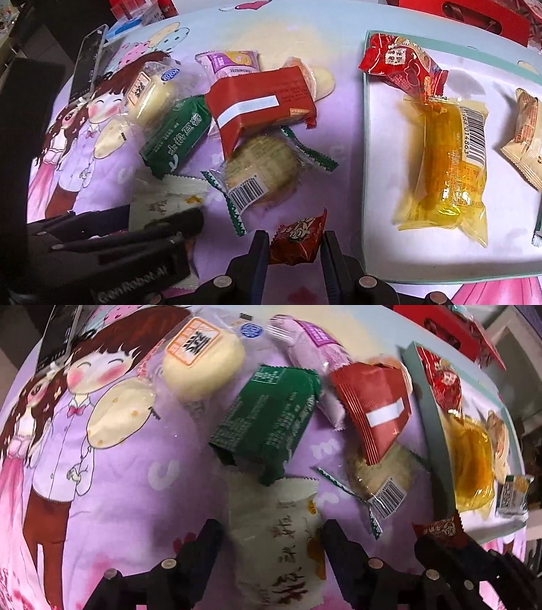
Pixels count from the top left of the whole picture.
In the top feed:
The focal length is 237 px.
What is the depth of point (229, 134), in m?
0.15
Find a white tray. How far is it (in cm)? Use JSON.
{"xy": [380, 212], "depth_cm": 15.4}
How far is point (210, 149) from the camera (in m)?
0.19
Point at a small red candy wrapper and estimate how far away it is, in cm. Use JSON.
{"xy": [298, 237], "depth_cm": 11.1}
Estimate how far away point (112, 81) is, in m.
0.27
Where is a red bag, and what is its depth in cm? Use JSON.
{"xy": [401, 62], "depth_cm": 16.2}
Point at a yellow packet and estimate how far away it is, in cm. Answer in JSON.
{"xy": [444, 169], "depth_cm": 12.0}
